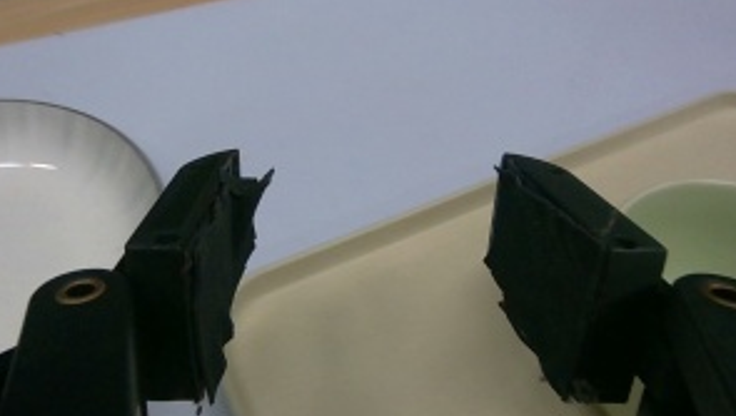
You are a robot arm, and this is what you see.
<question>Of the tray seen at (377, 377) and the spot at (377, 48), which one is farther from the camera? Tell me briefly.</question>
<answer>Farther: the spot at (377, 48)</answer>
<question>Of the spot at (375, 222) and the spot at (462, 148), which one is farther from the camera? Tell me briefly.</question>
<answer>Farther: the spot at (462, 148)</answer>
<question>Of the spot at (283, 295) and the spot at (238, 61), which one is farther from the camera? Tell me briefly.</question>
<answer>Farther: the spot at (238, 61)</answer>
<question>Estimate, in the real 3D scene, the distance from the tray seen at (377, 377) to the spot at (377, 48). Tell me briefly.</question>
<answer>Close to 22.6 centimetres.</answer>
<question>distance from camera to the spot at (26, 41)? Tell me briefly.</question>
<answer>I'd say 32.3 centimetres.</answer>
